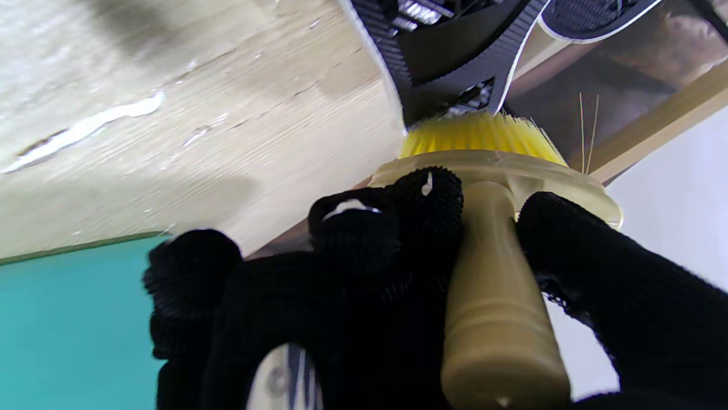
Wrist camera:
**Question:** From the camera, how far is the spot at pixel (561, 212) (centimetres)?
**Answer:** 7.4 cm or so.

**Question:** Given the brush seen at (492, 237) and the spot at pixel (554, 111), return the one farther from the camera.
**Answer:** The spot at pixel (554, 111) is the farther one.

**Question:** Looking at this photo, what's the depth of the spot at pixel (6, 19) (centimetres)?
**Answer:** 7.8 cm.

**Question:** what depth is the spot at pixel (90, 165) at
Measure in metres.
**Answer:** Looks like 0.137 m.

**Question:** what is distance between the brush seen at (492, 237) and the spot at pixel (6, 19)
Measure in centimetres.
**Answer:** Around 12.8 cm.

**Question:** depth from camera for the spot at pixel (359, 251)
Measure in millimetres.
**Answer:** About 62 mm from the camera.

